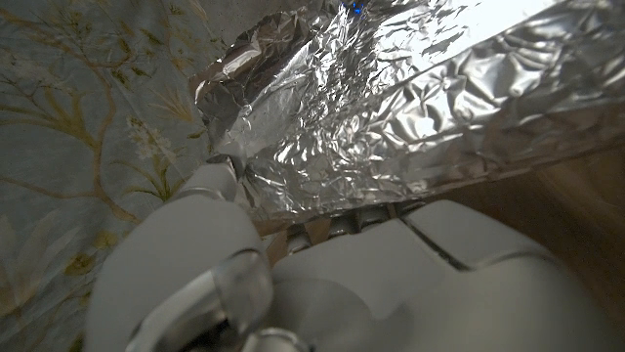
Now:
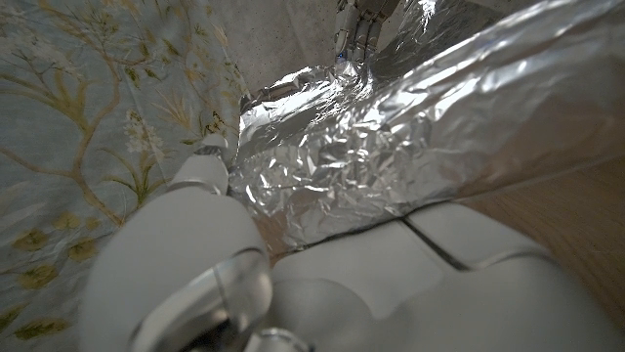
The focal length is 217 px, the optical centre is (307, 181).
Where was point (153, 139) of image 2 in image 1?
[160, 141]
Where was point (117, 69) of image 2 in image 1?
[104, 75]
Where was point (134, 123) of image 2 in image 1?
[137, 129]
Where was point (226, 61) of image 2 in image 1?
[211, 37]
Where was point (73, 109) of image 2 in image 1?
[75, 126]
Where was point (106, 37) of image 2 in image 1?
[83, 40]
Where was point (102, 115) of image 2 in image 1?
[104, 127]
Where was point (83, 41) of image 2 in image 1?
[61, 50]
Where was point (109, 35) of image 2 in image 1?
[85, 37]
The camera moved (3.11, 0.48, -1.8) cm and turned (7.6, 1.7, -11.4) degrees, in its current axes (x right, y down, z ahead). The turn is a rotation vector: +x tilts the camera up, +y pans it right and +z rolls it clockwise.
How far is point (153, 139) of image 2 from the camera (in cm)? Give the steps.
In image 1: (160, 141)
Lens distortion: small
With the camera's turn undone = (160, 141) rotated by (-7.6, -1.7, 11.4) degrees = (162, 141)
Shift in x = 162 - 153 = 9 px, too small to triangulate
Depth by eye ≈ 46.3 cm
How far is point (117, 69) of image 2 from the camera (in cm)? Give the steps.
In image 1: (104, 75)
Lens distortion: small, but non-square pixels can throw off triangulation
Depth by eye ≈ 43.5 cm
